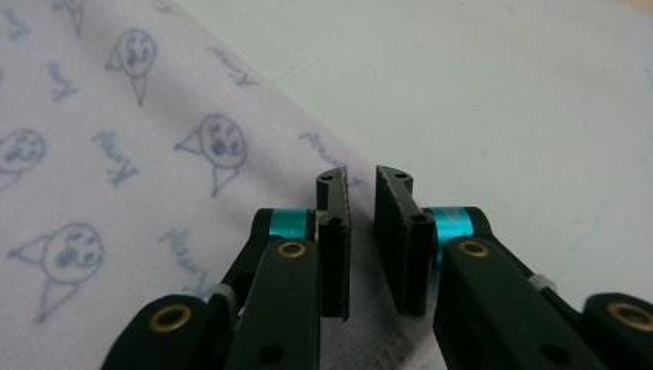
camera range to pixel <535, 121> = 14.1 cm.
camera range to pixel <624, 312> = 5.5 cm.
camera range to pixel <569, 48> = 15.9 cm.
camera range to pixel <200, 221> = 11.6 cm.
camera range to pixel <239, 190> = 10.6 cm.
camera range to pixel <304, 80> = 15.4 cm.
